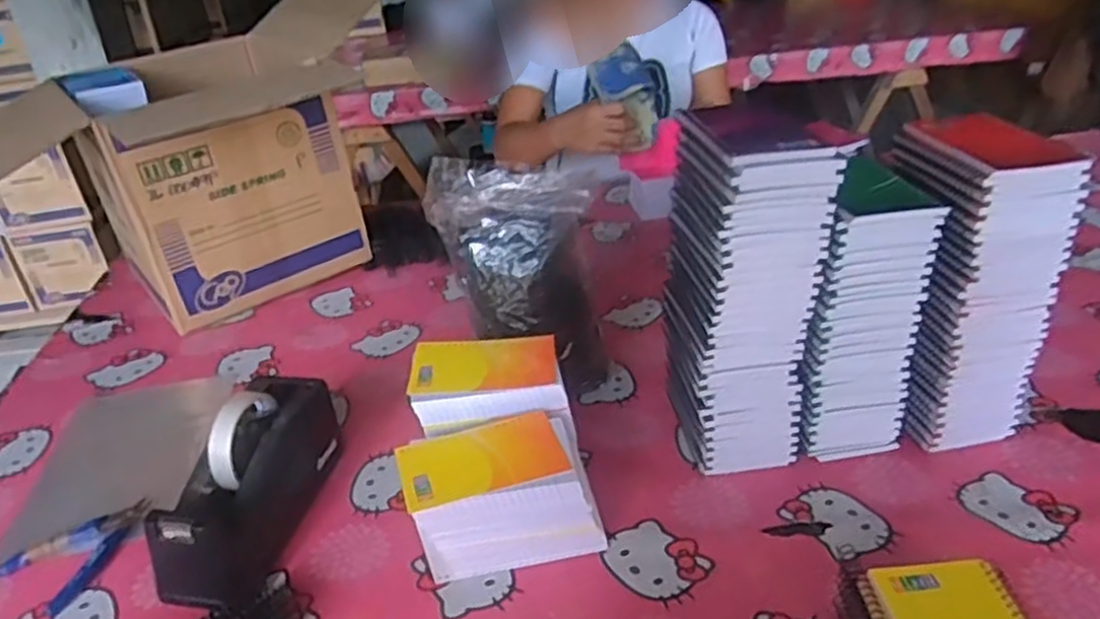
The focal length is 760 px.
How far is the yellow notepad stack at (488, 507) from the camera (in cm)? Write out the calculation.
Endpoints: (412, 518), (587, 475)
Actual size ~ 15.1 cm
Size in pixels = sqrt((587 - 412)**2 + (518 - 475)**2) = 180 px
Depth = focal length * actual size / size in pixels = 760 * 15.1 / 180 = 63.8 cm
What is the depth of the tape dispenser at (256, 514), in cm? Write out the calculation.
Endpoints: (294, 377), (215, 618)
Actual size ~ 22.0 cm
Size in pixels = sqrt((294 - 215)**2 + (618 - 377)**2) = 254 px
Depth = focal length * actual size / size in pixels = 760 * 22.0 / 254 = 65.8 cm
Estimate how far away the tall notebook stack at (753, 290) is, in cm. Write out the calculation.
Endpoints: (786, 116), (705, 474)
Actual size ~ 33.0 cm
Size in pixels = sqrt((786 - 705)**2 + (474 - 116)**2) = 367 px
Depth = focal length * actual size / size in pixels = 760 * 33.0 / 367 = 68.3 cm
